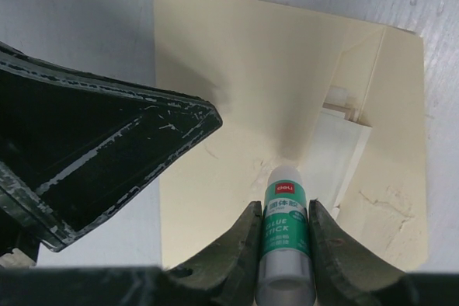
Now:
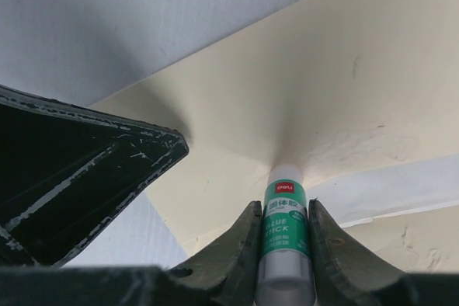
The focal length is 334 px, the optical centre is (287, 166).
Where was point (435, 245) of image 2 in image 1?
hidden
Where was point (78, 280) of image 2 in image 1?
on the gripper
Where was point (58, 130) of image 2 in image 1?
moved
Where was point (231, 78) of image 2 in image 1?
hidden
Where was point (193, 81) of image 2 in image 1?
hidden
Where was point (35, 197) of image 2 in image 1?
moved
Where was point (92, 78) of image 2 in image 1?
hidden
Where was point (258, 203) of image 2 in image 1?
on the gripper
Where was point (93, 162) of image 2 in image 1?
moved
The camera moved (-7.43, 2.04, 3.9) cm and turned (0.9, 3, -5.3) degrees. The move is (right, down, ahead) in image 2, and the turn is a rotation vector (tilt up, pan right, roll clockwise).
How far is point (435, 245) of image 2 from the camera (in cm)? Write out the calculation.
Same point in image 1: hidden, so can't triangulate
Depth by eye: about 18.1 cm
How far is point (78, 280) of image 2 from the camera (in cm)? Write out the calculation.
Same point in image 1: it moves with the camera, so can't triangulate
Depth by eye: about 3.1 cm
